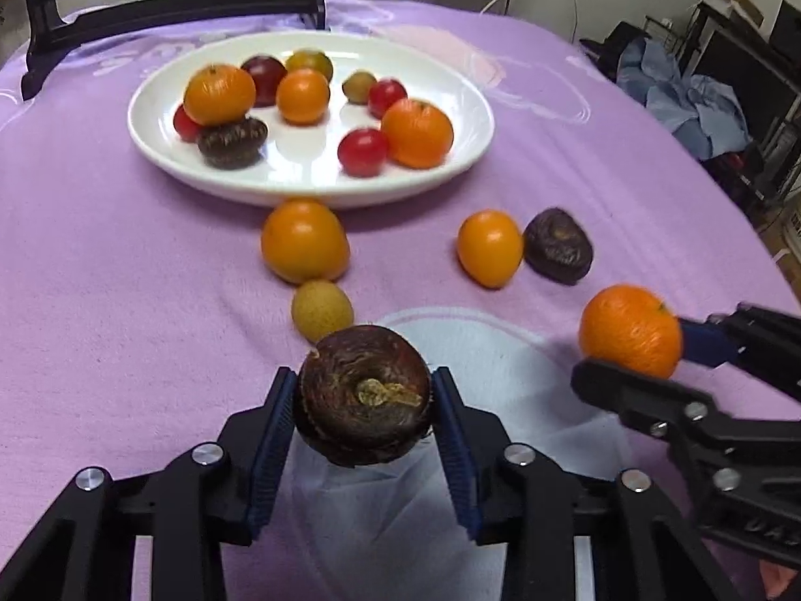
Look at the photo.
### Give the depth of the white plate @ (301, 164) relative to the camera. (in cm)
Somewhere near 23.8 centimeters.

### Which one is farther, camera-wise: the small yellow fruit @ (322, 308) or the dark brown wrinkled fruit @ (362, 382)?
The small yellow fruit, I'd say.

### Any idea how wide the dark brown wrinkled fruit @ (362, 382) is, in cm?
3.6 centimeters, roughly.

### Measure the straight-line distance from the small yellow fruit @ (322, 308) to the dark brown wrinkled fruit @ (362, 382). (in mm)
Around 57 millimeters, point to point.

